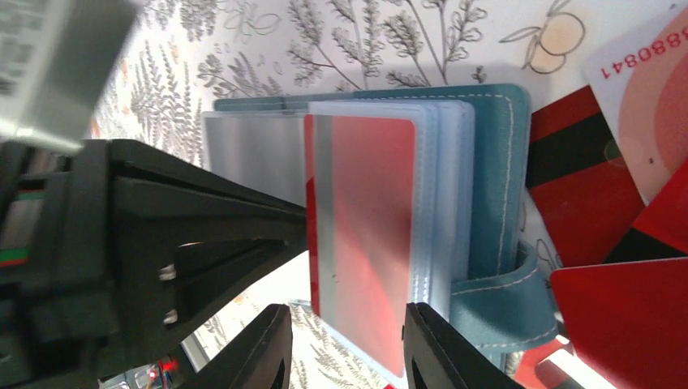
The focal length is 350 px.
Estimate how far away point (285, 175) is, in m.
0.150
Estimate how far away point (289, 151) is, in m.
0.146
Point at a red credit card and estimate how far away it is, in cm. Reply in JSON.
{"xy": [579, 181], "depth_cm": 8.3}
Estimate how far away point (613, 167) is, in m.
0.078
